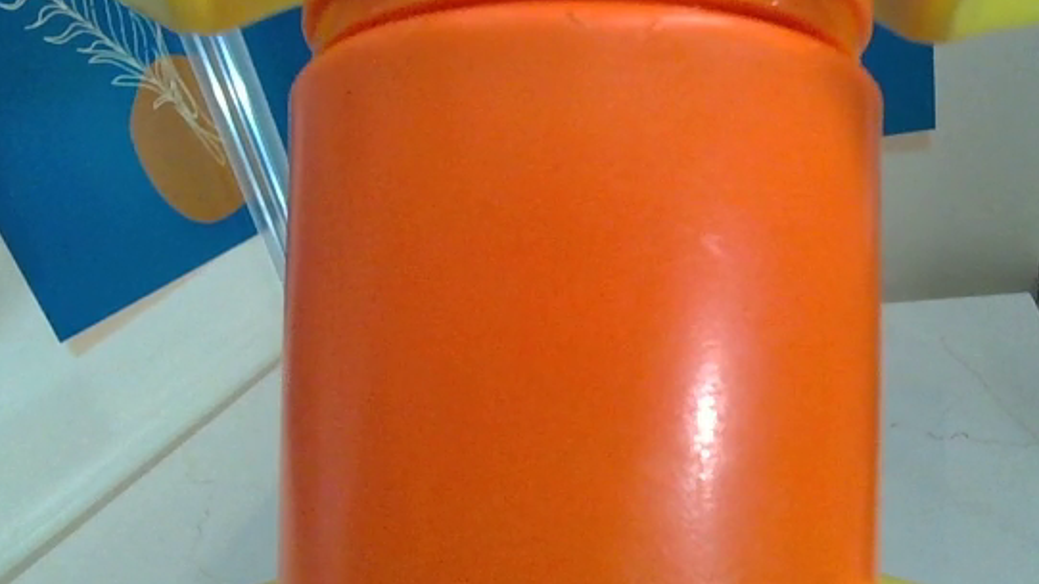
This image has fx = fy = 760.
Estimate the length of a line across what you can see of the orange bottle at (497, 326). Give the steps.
Actual size ≈ 4.8 cm
Edges: (291, 325), (877, 329)
Size in pixels = sqrt((877 - 291)^2 + (329 - 325)^2) = 586 px
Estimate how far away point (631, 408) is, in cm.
5.3
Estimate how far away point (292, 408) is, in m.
0.062
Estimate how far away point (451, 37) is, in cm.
5.4
